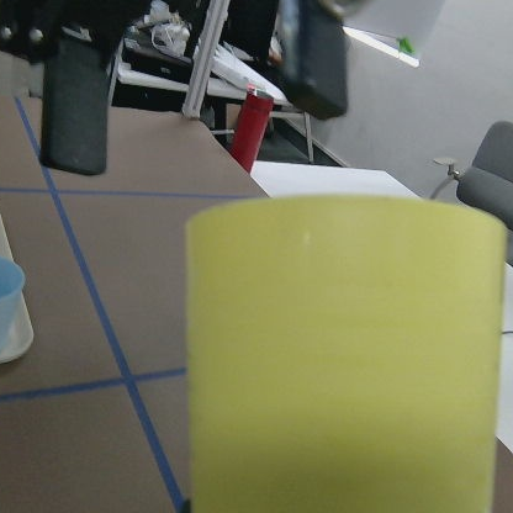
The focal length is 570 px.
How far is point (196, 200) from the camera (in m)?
0.994
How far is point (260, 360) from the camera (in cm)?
11.2
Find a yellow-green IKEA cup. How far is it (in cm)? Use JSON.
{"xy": [344, 324], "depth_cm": 10.8}
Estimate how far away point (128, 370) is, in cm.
60.1
